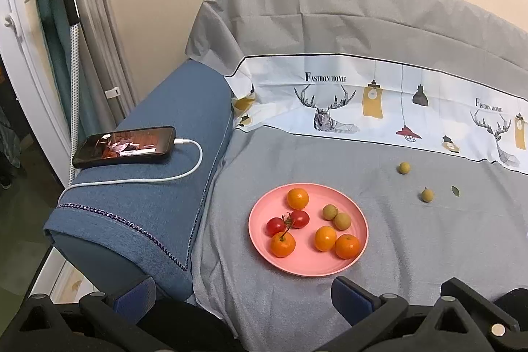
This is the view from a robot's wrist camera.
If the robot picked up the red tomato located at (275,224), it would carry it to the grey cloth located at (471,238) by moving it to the right in the frame.
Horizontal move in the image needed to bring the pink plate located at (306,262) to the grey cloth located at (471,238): right.
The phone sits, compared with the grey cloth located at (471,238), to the left in the photo.
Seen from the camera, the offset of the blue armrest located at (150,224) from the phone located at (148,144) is 26 millimetres right, 115 millimetres down and 52 millimetres back.
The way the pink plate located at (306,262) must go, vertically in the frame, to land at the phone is up.
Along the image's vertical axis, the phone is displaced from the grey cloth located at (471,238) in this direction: up.
